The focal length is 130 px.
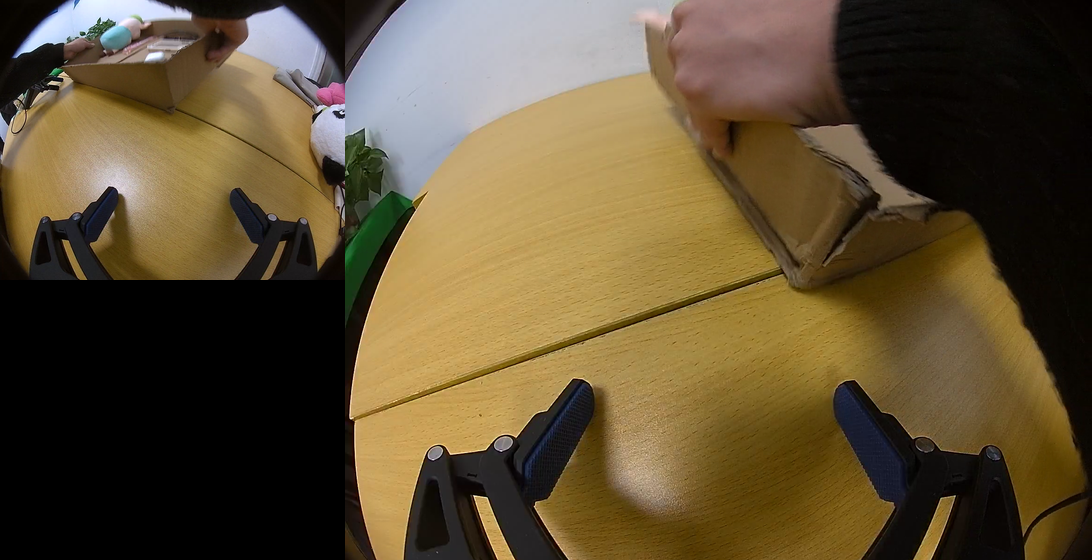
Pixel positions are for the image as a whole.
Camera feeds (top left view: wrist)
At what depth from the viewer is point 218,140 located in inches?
5.96

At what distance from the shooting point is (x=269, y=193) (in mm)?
109

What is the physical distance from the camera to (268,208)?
0.325 ft

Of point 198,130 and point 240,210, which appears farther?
point 198,130

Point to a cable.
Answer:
(24,115)

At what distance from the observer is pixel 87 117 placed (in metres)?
0.182

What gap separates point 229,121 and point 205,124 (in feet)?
0.119

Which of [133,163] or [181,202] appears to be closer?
[181,202]

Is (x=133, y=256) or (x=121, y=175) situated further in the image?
(x=121, y=175)

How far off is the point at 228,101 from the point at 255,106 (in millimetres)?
57

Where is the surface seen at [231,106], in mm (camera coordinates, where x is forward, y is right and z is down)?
(193, 96, -67)

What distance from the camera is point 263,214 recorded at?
0.062 meters

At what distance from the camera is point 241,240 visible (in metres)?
0.085

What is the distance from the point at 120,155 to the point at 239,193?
0.122m

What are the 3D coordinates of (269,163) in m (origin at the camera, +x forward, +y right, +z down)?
(0.131, 0.118, 0.018)

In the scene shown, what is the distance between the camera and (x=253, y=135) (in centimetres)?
15.7

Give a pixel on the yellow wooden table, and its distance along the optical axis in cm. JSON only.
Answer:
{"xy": [151, 162], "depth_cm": 13.5}

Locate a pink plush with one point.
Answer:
(332, 94)

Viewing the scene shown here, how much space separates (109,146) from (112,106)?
8.4cm

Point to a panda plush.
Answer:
(327,140)

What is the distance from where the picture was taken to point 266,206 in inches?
3.96

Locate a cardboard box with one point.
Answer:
(138, 82)
